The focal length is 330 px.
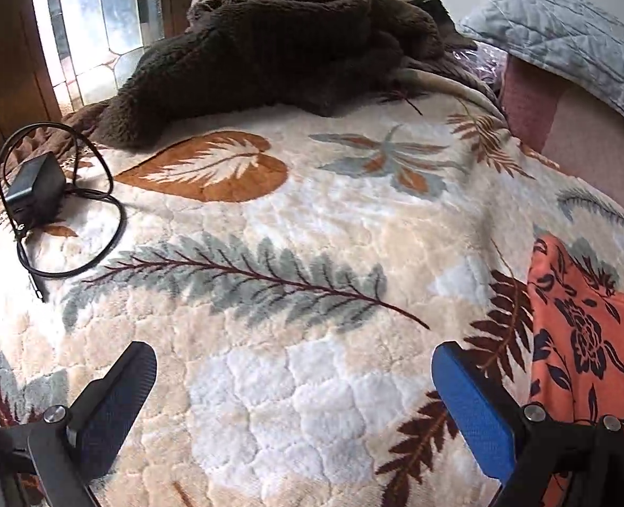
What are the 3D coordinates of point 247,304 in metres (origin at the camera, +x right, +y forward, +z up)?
(-0.040, 0.201, -0.033)

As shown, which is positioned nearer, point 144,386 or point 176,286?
point 144,386

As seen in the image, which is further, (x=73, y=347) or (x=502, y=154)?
(x=502, y=154)

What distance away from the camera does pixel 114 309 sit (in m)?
0.183

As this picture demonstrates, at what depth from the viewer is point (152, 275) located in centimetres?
20.5

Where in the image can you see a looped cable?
(33, 194)

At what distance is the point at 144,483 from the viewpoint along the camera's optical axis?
122 millimetres

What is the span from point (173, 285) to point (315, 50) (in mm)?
335

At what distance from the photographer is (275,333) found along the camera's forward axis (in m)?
0.191

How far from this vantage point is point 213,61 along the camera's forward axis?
293 millimetres

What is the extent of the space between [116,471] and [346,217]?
0.789ft

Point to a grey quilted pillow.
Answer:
(585, 44)

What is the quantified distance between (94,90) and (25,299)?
28.15 inches

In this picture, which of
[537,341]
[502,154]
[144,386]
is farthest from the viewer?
[502,154]

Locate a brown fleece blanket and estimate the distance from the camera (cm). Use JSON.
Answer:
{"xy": [272, 44], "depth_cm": 32.0}

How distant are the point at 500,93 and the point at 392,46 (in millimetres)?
243

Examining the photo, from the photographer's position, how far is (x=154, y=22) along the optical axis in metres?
0.655

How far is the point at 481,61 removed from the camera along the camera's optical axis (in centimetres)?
50.4

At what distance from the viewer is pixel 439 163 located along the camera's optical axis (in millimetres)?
329

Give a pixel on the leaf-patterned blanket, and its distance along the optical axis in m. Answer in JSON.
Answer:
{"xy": [293, 257], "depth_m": 0.231}

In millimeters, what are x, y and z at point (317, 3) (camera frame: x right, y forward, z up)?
(13, 322, 313)
